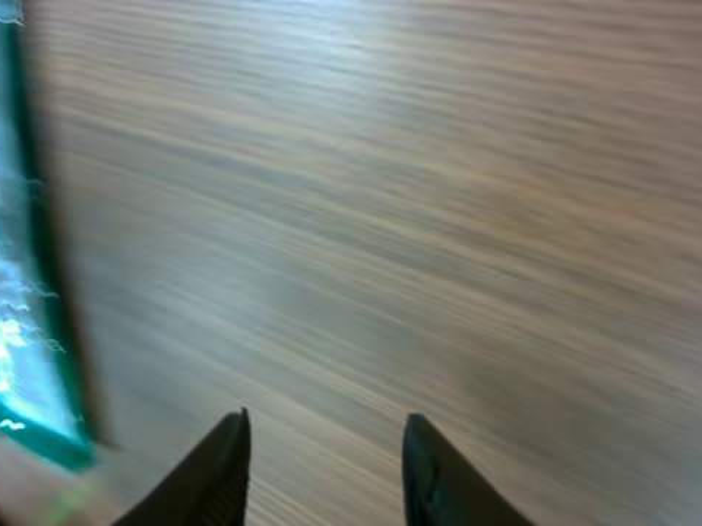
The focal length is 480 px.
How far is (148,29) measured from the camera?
144 millimetres

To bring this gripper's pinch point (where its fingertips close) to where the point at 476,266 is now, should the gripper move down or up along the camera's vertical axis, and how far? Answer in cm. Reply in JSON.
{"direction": "up", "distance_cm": 3.4}

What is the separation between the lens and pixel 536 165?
107 mm

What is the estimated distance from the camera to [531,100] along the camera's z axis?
0.104 metres

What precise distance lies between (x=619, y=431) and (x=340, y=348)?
0.077 metres

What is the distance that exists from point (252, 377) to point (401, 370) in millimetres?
61

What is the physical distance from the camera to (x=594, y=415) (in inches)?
4.71

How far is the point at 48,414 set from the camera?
23.9 centimetres

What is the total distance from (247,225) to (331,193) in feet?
0.110

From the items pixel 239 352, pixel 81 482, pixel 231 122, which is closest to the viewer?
pixel 231 122

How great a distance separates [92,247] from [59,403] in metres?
0.094

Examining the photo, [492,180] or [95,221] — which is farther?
[95,221]

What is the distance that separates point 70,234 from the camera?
19.8cm

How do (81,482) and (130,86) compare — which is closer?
(130,86)

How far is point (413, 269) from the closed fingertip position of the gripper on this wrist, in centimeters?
5.3

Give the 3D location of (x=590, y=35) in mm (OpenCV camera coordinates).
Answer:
(47, -45, 96)

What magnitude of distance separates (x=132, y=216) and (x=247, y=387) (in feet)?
0.256

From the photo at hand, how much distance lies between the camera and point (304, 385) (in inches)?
6.37

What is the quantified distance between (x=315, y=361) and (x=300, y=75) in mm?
88

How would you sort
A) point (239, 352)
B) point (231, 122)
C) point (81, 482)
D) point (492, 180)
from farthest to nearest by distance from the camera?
point (81, 482)
point (239, 352)
point (231, 122)
point (492, 180)

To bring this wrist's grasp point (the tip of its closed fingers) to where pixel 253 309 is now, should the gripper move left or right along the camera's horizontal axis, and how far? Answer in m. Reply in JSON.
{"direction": "left", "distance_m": 0.028}

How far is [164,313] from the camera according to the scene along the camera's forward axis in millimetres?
185

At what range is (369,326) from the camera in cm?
14.2

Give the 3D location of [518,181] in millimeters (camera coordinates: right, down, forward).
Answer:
(38, -19, 110)

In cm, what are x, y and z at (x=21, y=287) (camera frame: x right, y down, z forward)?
(-14.5, 1.1, 20.0)

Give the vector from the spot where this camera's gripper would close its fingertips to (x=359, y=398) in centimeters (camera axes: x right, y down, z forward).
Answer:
(0.8, 0.9, 5.8)

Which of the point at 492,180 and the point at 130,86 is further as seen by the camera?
the point at 130,86
